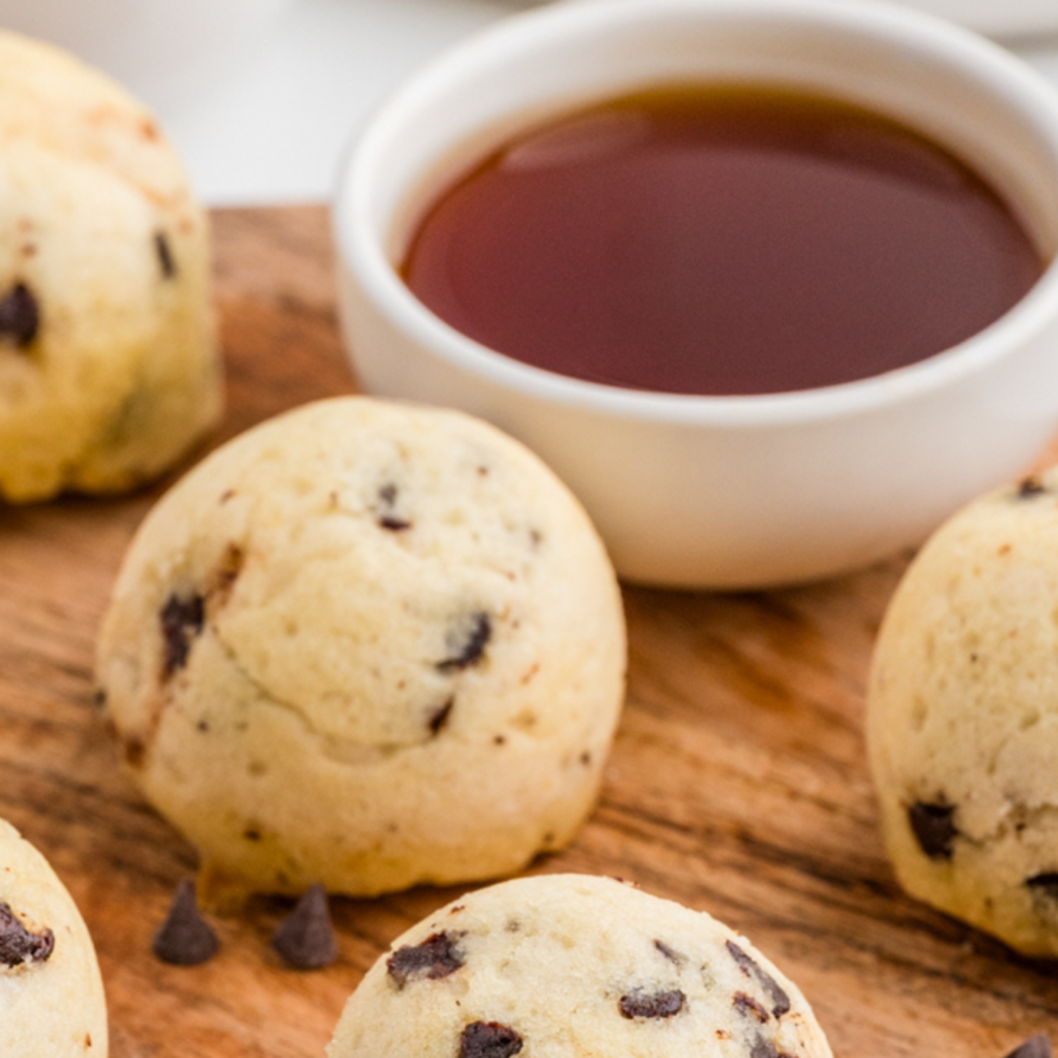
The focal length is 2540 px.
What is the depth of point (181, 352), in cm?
23.8
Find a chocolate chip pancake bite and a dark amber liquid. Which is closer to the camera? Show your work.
Chocolate chip pancake bite: pixel (365, 656), depth ≈ 19.8 cm
Dark amber liquid: pixel (720, 242), depth ≈ 23.7 cm
Comparison: 19.8 < 23.7
Closer to the camera: chocolate chip pancake bite
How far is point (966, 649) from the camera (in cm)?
19.7
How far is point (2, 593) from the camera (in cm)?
23.4
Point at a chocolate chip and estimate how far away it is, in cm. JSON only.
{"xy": [185, 932], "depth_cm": 20.0}
